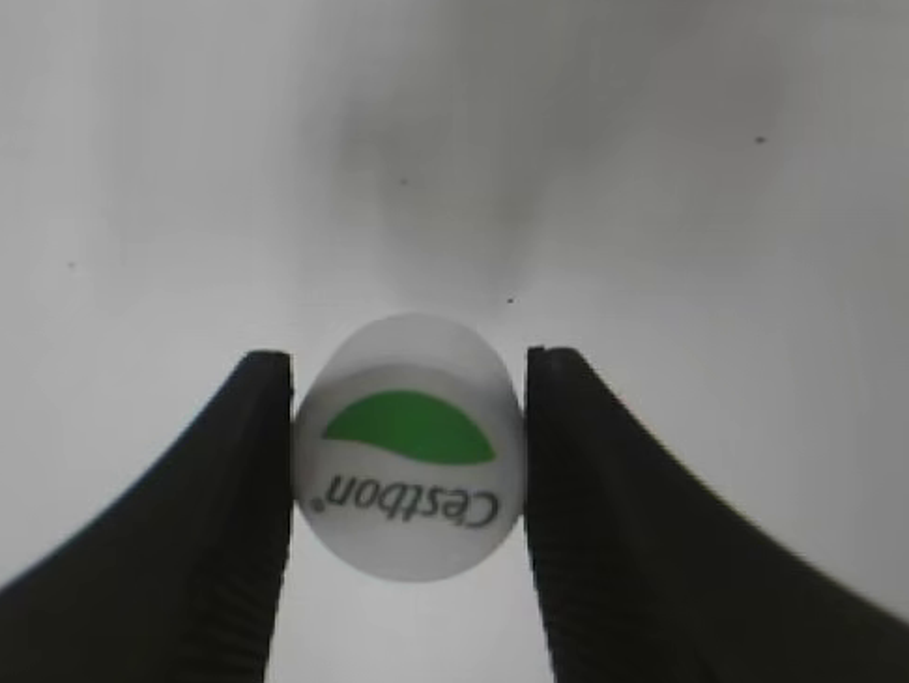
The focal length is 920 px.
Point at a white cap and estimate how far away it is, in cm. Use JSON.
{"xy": [408, 448], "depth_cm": 10.5}
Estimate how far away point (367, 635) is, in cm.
17.6
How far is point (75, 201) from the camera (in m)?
0.161
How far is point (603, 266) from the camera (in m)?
0.155
